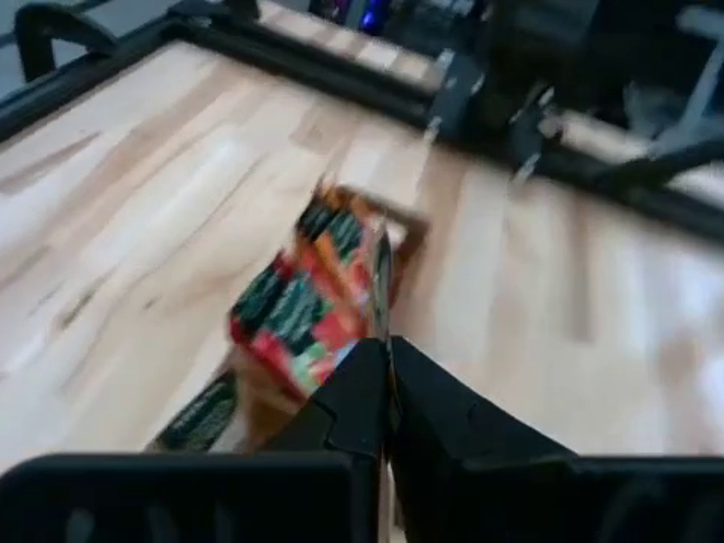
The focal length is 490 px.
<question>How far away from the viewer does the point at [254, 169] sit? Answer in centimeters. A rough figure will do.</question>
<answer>43 cm</answer>
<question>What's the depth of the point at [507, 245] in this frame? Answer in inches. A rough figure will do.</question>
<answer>18 in</answer>
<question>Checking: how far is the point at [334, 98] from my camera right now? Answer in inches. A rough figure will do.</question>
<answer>22 in</answer>
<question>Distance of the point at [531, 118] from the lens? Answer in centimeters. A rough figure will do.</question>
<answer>52 cm</answer>
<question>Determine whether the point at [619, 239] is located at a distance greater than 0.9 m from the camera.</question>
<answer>no</answer>
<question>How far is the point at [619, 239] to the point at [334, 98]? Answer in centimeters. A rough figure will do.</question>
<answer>34 cm</answer>
